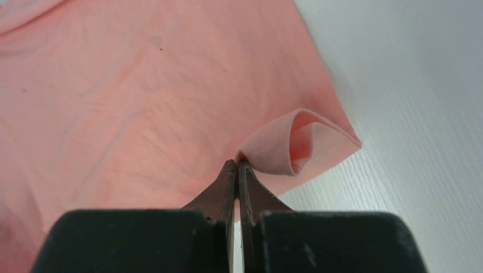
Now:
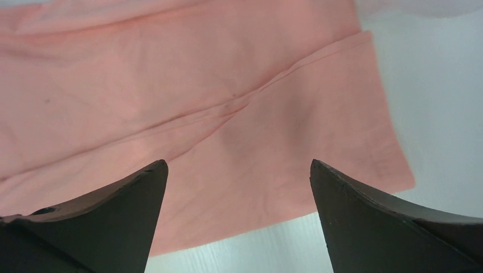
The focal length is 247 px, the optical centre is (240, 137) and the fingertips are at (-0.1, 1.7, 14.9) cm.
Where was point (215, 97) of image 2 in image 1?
[146, 56]
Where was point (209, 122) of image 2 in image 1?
[147, 80]
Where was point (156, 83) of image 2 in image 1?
[98, 55]
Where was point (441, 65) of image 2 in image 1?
out of view
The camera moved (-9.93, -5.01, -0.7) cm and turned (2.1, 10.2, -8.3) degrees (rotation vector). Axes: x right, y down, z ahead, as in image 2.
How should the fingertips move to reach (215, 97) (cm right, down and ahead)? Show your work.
In image 1: (146, 56)
Lens distortion: small
Without the rotation = (146, 56) rotated by (-2.1, -10.2, 8.3) degrees = (107, 43)
Disparity in x = 107 - 215 = -108 px
Pixels from centre = 107 - 240 = -133 px
Depth = (focal length · move right - pixels from centre · move ahead) / disparity = (247 · (-9.93) - (-133) · (-0.7)) / (-108) = (-2452.71 - 93.1) / (-108) = -2545.81 / (-108) = 23.6 cm
Right of the camera = (x - centre x) · depth / focal length = (215 - 240) · 23.6 / 247 = -2.4 cm
Down from the camera = (y - centre y) · depth / focal length = (97 - 137) · 23.6 / 247 = -3.8 cm
Offset = (right, down, depth) - fingertips = (-2.4, -3.8, 23.6) - (-0.1, 1.7, 14.9) = (-2.3, -5.5, 8.7) cm
Between the fingers? no
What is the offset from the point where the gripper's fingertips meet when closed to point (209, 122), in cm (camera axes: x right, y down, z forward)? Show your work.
In image 1: (147, 80)
Lens distortion: small
Without the rotation = (147, 80) rotated by (-2.1, -10.2, 8.3) degrees = (104, 68)
Disparity in x = 104 - 209 = -105 px
Pixels from centre = 104 - 240 = -136 px
Depth = (focal length · move right - pixels from centre · move ahead) / disparity = (247 · (-9.93) - (-136) · (-0.7)) / (-105) = (-2452.71 - 95.2) / (-105) = -2547.91 / (-105) = 24.3 cm
Right of the camera = (x - centre x) · depth / focal length = (209 - 240) · 24.3 / 247 = -3.0 cm
Down from the camera = (y - centre y) · depth / focal length = (122 - 137) · 24.3 / 247 = -1.5 cm
Offset = (right, down, depth) - fingertips = (-3.0, -1.5, 24.3) - (-0.1, 1.7, 14.9) = (-2.9, -3.2, 9.4) cm
Between the fingers? no
